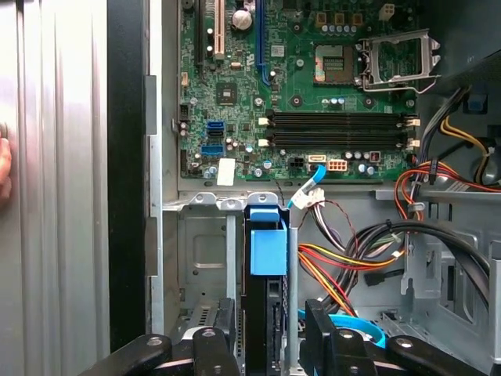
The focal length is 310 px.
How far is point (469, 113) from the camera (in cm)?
32.9
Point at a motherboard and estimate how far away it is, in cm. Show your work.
Location: (282, 97)
Endpoints: (180, 90), (416, 90)
Apparent size = 416 - 180 = 236 px
Actual size ≈ 24.1 cm
Depth = focal length * actual size / apparent size = 310 * 24.1 / 236 = 31.7 cm
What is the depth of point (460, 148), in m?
0.330
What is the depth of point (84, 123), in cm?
33.2
